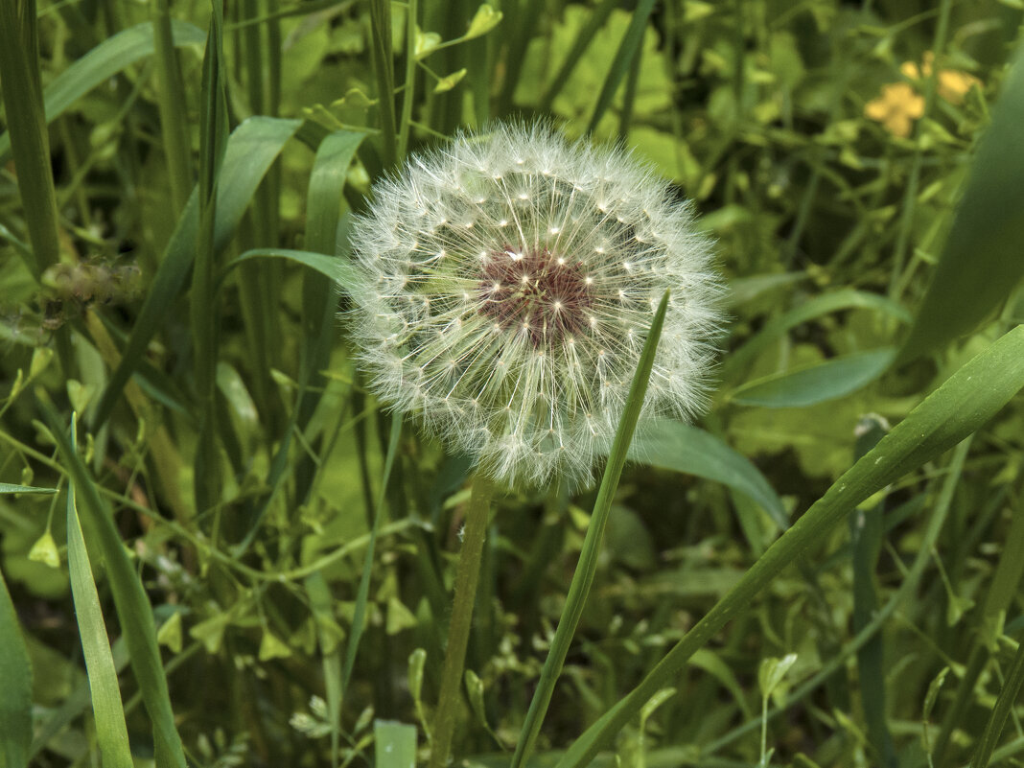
The brown flower center near (536,294) length (millimeters)? Number only.
15
Before I do anything, I need to know how wide the curved grass blade near (182,243) is. In millimeters, please. Number only.
7
What is the Euclidean distance between the curved grass blade near (182,243) and the brown flower center near (536,294) (millimeters)? Number only.
52
What's the grasp width for the dandelion seed near (530,298) (millimeters)? Number only.
48
